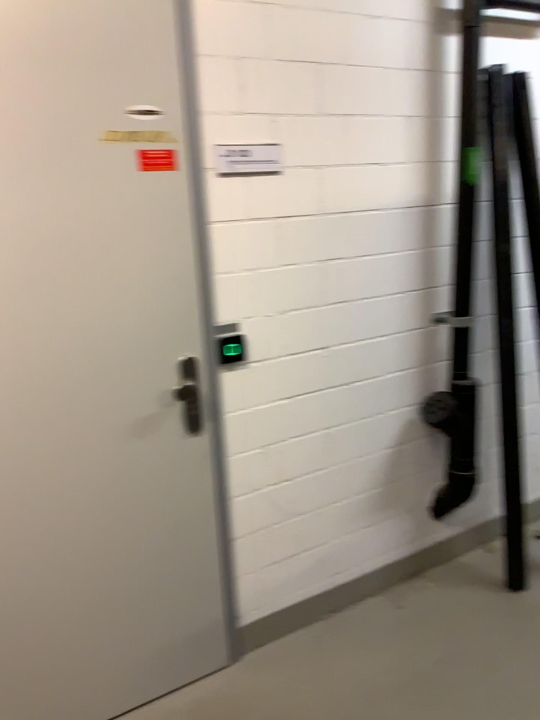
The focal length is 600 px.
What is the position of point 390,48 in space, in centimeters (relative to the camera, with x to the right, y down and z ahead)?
(39, -97, 193)

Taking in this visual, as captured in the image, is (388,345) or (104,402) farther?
(388,345)

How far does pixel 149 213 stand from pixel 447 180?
1.11 m

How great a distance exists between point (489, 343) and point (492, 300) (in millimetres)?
155

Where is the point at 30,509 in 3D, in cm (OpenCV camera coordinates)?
(-64, 42, 162)

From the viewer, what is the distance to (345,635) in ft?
7.14

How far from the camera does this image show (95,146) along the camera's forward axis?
5.03 feet

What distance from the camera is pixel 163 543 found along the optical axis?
1.85m

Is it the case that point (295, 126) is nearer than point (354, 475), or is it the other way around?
point (295, 126)

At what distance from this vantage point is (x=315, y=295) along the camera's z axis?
1.97 meters

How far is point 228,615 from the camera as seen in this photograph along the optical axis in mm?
2033

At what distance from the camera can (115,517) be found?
69.0 inches

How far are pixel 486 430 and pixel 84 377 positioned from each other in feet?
5.02

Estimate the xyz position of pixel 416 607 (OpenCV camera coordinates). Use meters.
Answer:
(0.56, 0.98, 2.30)

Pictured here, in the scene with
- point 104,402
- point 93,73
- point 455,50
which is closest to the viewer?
point 93,73

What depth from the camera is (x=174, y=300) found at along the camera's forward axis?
1.72 metres

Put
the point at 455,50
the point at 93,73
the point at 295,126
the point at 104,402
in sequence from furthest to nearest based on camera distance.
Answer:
the point at 455,50 > the point at 295,126 > the point at 104,402 > the point at 93,73

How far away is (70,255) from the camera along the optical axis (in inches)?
61.1

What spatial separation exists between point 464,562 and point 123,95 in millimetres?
2196

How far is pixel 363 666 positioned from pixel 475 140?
1.85 meters

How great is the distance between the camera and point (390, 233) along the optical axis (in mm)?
2070

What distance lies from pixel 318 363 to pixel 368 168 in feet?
2.17

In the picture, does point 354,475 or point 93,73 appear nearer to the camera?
point 93,73
